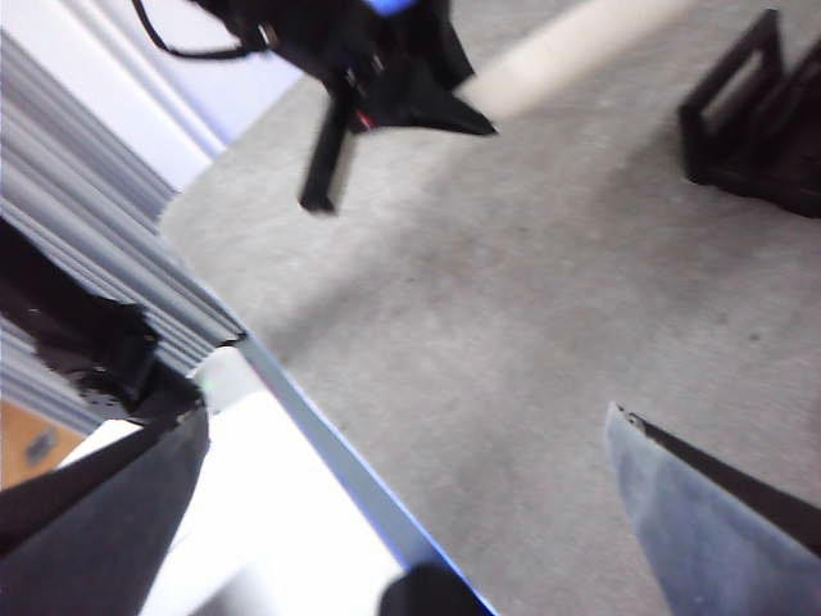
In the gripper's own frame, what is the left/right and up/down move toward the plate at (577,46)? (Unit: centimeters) 9.2 to the right, then 9.1 up
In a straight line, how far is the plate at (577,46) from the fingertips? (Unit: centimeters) 28.6
